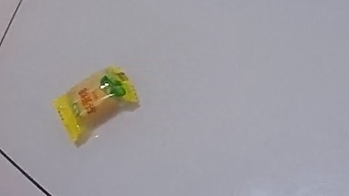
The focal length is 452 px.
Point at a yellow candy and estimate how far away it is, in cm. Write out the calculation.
Location: (96, 103)
Edge pixels: (62, 124), (130, 79)
Span in pixels = √((130 − 62)² + (124 − 79)²) = 82 px
Physical span ≈ 4.7 cm
Distance from the camera = focal length × physical span / span in pixels = 452 × 4.7 / 82 = 25.9 cm
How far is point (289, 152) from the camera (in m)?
0.213
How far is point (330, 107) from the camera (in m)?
0.220
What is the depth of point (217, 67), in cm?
24.8
